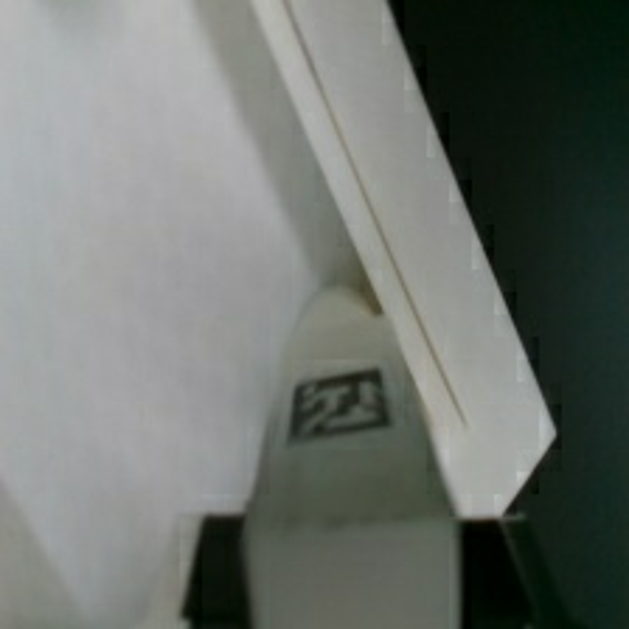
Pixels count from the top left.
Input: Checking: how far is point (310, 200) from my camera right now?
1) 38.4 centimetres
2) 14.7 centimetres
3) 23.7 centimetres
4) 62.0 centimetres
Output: 2
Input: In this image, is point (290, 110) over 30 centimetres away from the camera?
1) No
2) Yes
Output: 1
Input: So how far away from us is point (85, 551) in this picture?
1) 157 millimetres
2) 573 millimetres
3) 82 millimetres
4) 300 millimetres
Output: 1
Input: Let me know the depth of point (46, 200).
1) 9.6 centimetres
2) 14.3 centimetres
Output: 2
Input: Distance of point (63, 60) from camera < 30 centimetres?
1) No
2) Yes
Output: 2
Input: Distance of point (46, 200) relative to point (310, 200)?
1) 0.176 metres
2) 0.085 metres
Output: 2
